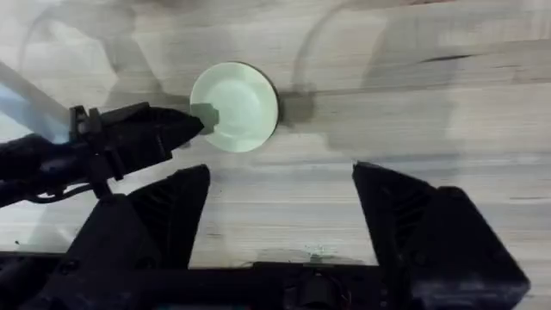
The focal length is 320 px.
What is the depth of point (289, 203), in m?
0.434
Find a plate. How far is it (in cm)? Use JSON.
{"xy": [234, 97], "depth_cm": 39.5}
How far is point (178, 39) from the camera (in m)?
0.389
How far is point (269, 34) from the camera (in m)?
0.370
